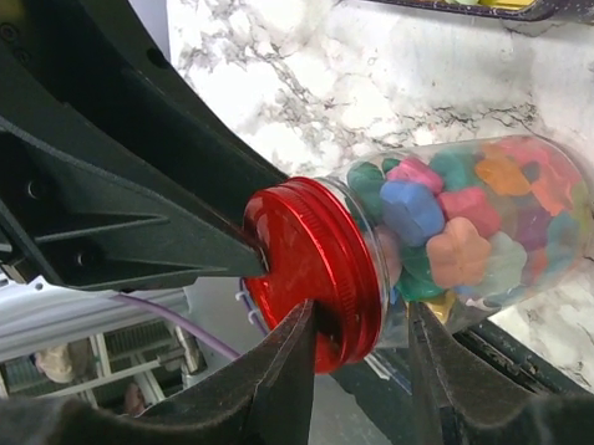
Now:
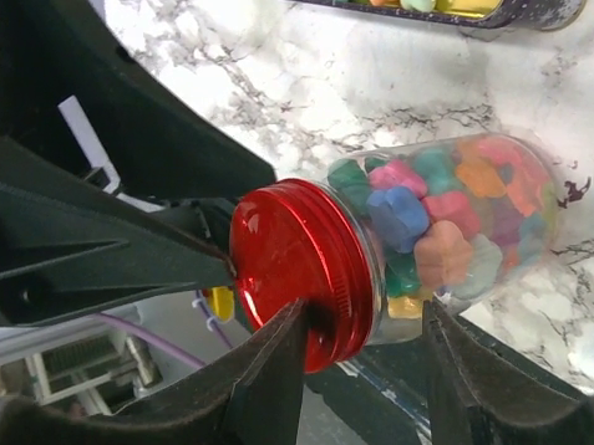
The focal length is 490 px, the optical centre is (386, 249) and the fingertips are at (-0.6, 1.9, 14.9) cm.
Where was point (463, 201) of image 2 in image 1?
[481, 199]
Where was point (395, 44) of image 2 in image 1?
[437, 39]
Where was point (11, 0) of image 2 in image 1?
out of view
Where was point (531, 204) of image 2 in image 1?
[559, 203]
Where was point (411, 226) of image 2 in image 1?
[425, 224]
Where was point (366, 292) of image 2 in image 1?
[373, 294]
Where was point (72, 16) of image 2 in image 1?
[102, 13]
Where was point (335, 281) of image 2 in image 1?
[340, 283]
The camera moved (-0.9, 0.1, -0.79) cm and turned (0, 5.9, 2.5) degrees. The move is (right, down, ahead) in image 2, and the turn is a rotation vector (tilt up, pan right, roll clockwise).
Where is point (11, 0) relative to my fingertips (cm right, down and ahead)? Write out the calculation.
Same point in image 1: out of view, so can't triangulate
Estimated depth ≈ 17.5 cm
Right of the camera ≈ -13.6 cm
Down from the camera ≈ -9.0 cm
From the fingertips = (right, down, depth) - fingertips = (-13.6, -9.0, 17.5) - (-0.6, 1.9, 14.9) = (-13.0, -10.9, 2.6) cm
If I closed now, would that point be between the fingertips? no
